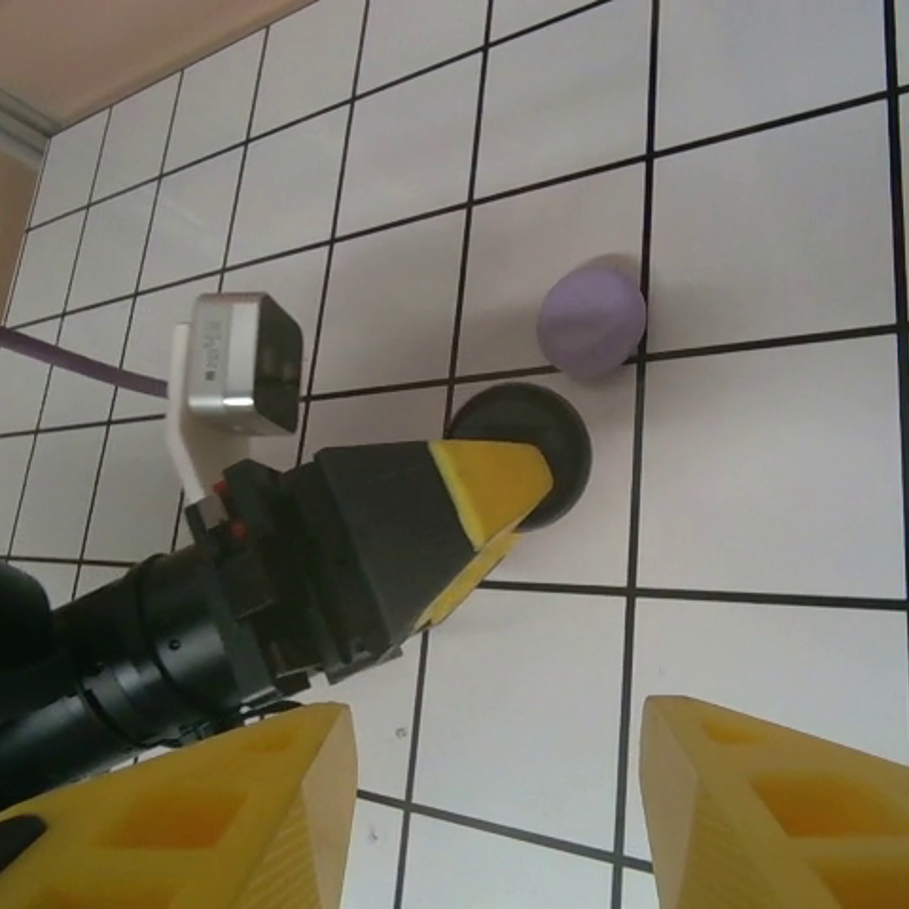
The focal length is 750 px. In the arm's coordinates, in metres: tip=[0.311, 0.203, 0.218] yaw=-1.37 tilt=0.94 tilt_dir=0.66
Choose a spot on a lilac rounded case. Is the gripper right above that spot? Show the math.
Lilac rounded case: at (591, 317)
Where the gripper would land: (808, 728)
Error right in the picture ≈ -0.057 m
Error up in the picture ≈ 0.168 m
Picture right, in the arm's axes = (cos(yaw), sin(yaw)) = (cos(-1.37), sin(-1.37)) = (0.199, -0.980)
Picture up, in the arm's axes = (-sin(yaw), cos(yaw)) = (0.980, 0.199)
Move = error right · picture right + error up · picture up = -0.057 · (0.199, -0.980) + 0.168 · (0.980, 0.199) = (0.153, 0.089) m
New position = tip + move = (0.311, 0.203) + (0.153, 0.089) = (0.464, 0.292) m
Distance to move = √(0.153² + 0.089²) = 0.177 m
Lined up (within 0.02 m)? 0.177 ≥ 0.02, so no
